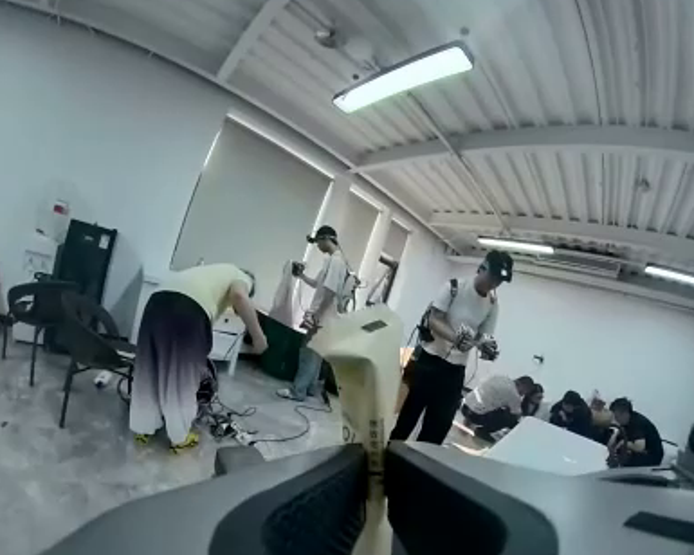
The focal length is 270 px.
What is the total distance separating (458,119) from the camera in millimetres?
2178

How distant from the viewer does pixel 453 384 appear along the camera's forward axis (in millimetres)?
1696

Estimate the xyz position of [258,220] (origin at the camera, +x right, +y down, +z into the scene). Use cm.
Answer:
(-99.3, -65.0, 302.7)

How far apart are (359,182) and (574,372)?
14.814 ft

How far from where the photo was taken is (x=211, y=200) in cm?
265.4

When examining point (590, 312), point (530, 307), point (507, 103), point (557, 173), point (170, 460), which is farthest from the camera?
point (530, 307)

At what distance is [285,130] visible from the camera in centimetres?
299.7

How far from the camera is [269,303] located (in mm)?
3259

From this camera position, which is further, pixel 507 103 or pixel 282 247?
pixel 282 247

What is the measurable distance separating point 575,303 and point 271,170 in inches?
195.67

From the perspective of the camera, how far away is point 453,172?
10.060 ft

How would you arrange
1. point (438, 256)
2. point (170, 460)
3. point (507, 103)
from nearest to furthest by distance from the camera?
1. point (170, 460)
2. point (507, 103)
3. point (438, 256)

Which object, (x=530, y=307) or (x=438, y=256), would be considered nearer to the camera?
(x=530, y=307)

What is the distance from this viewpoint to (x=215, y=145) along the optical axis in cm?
257.7

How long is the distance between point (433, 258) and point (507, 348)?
219.8 cm

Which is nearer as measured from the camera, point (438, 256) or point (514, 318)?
point (514, 318)

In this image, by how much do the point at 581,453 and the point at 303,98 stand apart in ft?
12.668

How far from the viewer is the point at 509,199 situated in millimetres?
3093

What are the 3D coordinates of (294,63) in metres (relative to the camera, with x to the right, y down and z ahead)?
(-0.472, -1.869, 2.092)

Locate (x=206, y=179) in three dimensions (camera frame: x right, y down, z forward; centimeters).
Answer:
(-141.4, -101.2, 258.0)

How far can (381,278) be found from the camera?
14.002 feet

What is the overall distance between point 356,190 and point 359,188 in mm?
56

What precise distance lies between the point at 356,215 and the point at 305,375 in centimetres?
242.9
